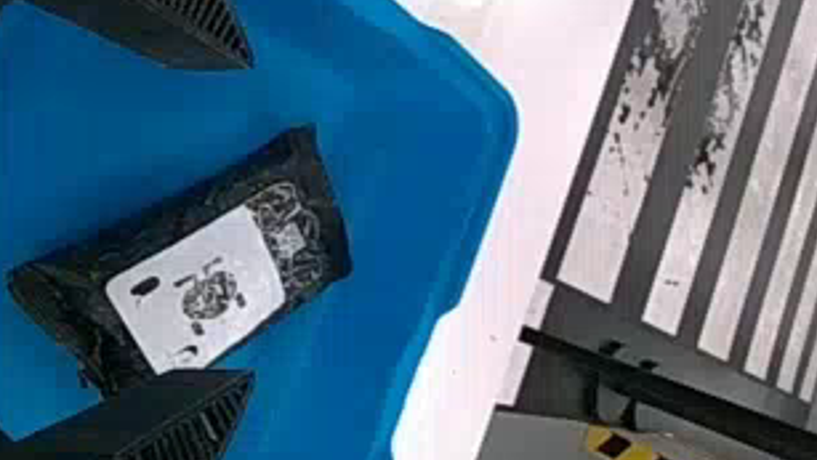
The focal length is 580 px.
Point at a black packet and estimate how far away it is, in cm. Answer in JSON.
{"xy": [153, 296], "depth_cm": 23.2}
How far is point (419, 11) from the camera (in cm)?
35.3
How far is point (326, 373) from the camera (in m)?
0.320
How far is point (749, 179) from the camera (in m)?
3.059
